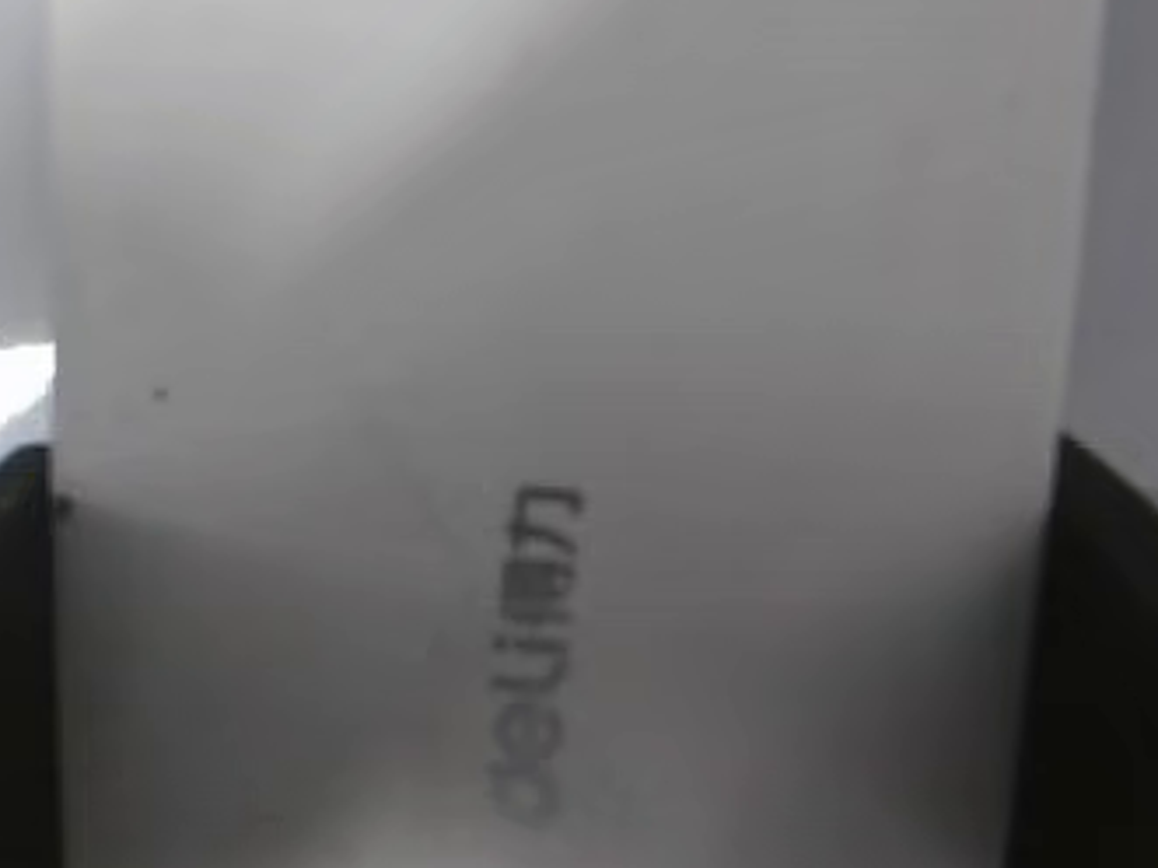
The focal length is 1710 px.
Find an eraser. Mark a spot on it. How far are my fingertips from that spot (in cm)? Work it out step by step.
Where the fingertips would meet: at (530, 551), depth ≈ 12.1 cm
Eraser: at (579, 117), depth ≈ 9.7 cm
Forward = object depth − fingertip depth = 9.7 − 12.1 = -2.4 cm
Right of the fingertips ≈ 0.3 cm
Down from the fingertips ≈ -3.0 cm
Total distance = √(forward² + right² + down²) = √((-2.4)² + 0.3² + (-3.0)²) = 3.9 cm
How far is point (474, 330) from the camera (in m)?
0.10
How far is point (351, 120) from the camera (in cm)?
9.8
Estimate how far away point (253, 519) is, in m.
0.10
